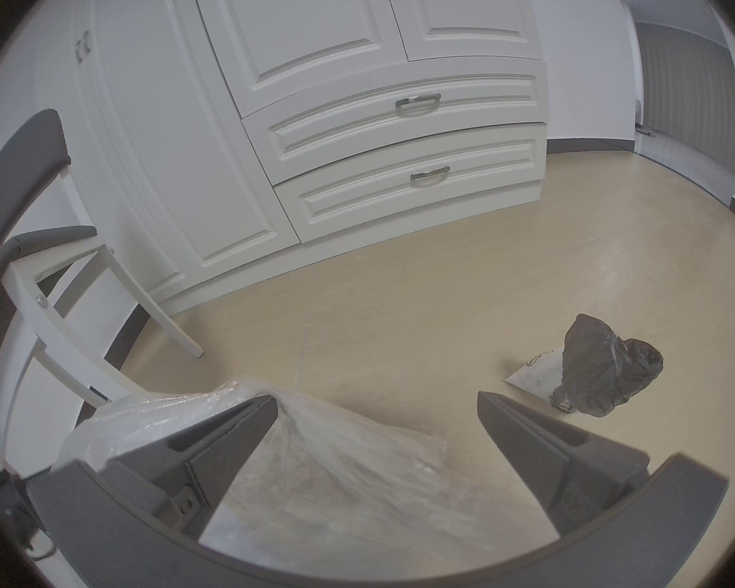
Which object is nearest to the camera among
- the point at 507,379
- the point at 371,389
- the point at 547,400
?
the point at 547,400

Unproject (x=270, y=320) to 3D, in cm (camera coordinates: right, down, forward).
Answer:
(-25.4, 7.0, 54.5)

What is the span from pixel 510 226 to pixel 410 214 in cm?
29.3

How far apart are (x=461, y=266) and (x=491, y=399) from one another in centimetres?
44.7

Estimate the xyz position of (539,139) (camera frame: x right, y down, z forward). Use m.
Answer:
(0.503, -0.451, 0.444)

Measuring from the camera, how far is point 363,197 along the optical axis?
1.820 ft

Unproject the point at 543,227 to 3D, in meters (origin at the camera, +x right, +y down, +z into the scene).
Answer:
(0.491, -0.183, 0.491)

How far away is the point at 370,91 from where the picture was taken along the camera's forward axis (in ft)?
1.221

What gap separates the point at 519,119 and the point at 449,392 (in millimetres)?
685

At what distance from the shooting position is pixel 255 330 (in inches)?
21.09

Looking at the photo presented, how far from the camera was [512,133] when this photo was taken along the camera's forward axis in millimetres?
440

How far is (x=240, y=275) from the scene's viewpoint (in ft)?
2.227

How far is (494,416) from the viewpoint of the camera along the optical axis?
0.253ft

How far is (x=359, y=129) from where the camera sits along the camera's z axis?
430 mm

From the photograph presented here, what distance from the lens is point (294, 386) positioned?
0.383 metres

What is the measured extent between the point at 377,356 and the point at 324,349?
0.114 m

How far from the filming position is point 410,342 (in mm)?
382

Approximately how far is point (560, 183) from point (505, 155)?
1.456 ft

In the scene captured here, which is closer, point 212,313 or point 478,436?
point 478,436

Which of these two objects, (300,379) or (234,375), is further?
(234,375)

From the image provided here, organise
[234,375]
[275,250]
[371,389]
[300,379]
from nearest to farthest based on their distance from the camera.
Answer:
[371,389] → [300,379] → [234,375] → [275,250]

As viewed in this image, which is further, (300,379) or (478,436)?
(300,379)

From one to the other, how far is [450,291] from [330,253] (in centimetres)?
38.8
